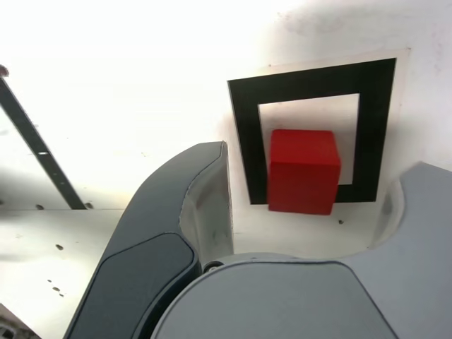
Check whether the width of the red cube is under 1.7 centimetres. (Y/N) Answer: N
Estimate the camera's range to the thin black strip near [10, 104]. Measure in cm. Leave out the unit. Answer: 22.1
